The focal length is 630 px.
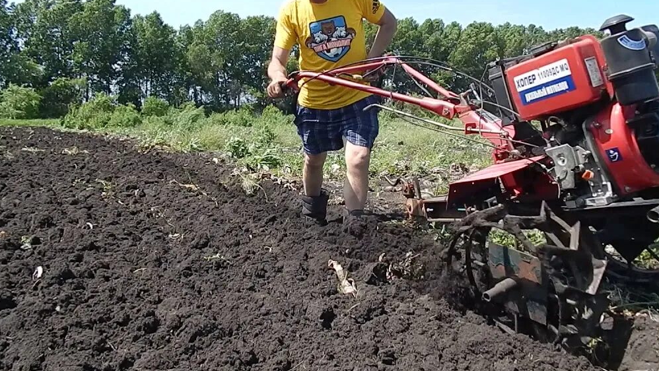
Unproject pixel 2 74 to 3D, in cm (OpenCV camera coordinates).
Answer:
(-2037, -690, 3907)

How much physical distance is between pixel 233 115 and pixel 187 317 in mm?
14176

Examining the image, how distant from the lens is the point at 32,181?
19.5 ft

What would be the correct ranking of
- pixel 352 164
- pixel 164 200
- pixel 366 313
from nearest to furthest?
pixel 366 313, pixel 352 164, pixel 164 200

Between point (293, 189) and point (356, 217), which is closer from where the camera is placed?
point (356, 217)

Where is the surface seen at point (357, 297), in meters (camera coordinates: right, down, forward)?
(0.14, 0.57, 3.25)

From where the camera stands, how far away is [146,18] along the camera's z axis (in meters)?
45.1

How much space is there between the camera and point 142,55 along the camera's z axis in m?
44.9

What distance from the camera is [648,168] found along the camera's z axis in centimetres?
263

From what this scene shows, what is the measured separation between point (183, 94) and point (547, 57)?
4548cm

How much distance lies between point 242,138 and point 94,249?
5.53 meters

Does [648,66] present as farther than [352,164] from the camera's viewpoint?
No

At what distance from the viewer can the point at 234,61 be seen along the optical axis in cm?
4377

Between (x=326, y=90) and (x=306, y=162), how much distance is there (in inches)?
21.7

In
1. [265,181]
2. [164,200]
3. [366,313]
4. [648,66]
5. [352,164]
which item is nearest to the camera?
[648,66]

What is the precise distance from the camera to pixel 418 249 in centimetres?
392

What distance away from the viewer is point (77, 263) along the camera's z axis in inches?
146

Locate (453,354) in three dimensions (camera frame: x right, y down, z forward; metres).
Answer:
(0.53, 0.72, 2.71)

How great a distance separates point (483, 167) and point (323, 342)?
480 centimetres

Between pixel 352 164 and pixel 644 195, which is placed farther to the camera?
pixel 352 164

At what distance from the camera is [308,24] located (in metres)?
4.30

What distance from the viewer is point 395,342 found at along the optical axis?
2819 mm

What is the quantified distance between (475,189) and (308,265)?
1.07m
